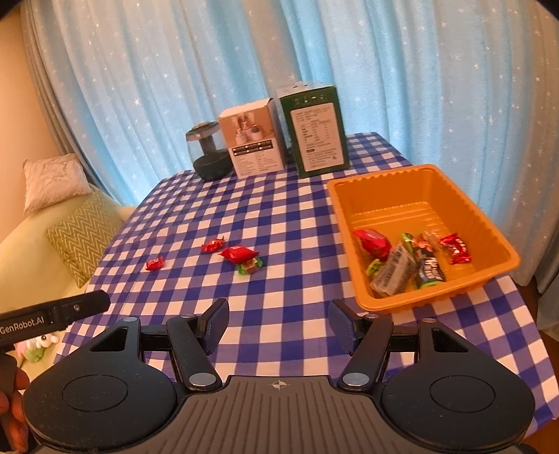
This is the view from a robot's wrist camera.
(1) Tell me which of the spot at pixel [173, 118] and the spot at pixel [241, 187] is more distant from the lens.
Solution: spot at pixel [173, 118]
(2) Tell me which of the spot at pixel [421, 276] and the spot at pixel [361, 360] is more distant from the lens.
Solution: spot at pixel [421, 276]
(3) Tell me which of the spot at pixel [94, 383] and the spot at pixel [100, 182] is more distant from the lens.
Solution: spot at pixel [100, 182]
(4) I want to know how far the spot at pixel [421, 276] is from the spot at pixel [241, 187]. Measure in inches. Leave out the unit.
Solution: 19.4
